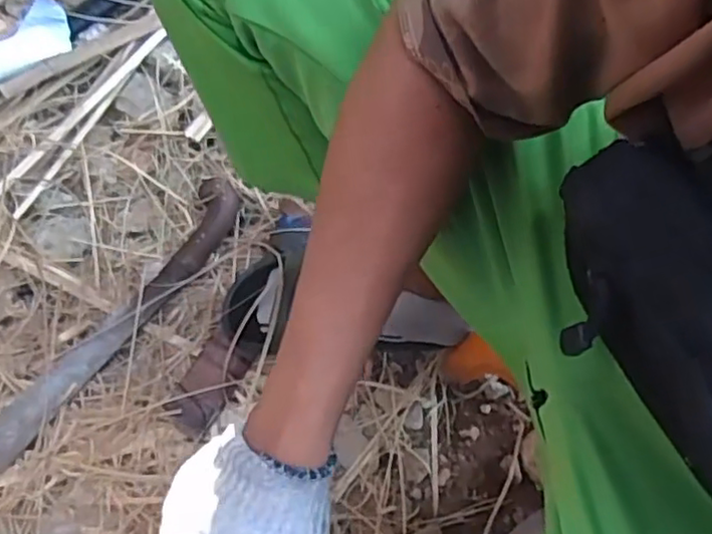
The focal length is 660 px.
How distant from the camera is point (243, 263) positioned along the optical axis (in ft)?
2.62

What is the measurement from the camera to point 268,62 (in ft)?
1.49

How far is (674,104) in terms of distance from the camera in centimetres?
27.2

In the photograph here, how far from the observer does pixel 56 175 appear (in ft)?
2.58

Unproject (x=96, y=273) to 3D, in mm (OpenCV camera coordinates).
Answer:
(-306, 8, 774)

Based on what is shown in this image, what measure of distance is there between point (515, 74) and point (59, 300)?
2.065 ft

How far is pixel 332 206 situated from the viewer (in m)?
0.38

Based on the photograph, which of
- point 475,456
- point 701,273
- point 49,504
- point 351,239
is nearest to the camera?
point 701,273

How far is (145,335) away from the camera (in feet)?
2.45

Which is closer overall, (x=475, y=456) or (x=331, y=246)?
(x=331, y=246)

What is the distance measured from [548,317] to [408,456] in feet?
1.17

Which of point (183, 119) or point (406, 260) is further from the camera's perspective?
point (183, 119)

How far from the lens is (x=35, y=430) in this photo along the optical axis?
0.70 meters

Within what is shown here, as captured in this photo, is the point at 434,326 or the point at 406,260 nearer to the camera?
the point at 406,260

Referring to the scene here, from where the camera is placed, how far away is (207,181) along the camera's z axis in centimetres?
82.0

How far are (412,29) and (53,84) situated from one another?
65.4cm

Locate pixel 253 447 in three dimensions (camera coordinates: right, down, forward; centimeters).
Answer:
(-5.9, 10.4, 38.0)

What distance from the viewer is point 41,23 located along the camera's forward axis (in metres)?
0.82

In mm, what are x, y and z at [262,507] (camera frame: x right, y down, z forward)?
(-52, 134, 365)

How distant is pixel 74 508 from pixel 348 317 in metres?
0.47

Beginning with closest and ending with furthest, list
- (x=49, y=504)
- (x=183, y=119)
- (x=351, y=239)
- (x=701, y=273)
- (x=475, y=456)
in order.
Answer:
1. (x=701, y=273)
2. (x=351, y=239)
3. (x=49, y=504)
4. (x=475, y=456)
5. (x=183, y=119)

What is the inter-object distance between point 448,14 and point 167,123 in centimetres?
57.3

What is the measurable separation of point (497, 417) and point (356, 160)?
48.4 centimetres
